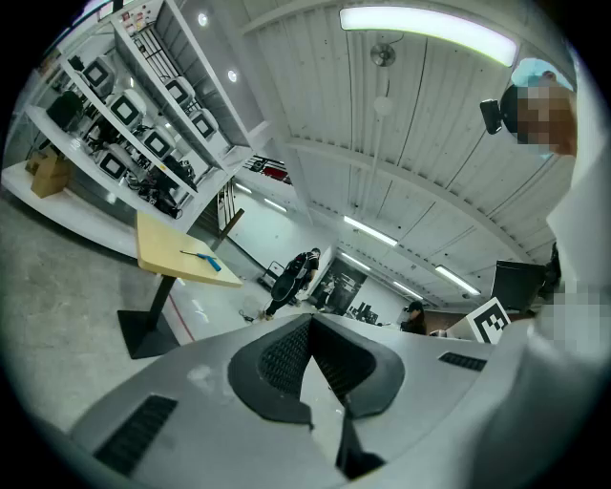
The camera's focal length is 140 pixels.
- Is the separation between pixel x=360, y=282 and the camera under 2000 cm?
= yes
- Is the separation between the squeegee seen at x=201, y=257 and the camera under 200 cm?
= yes
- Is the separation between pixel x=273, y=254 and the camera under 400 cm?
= no
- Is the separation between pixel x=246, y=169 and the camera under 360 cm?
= no
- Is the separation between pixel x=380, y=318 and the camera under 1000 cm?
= yes
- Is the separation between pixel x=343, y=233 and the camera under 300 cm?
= no
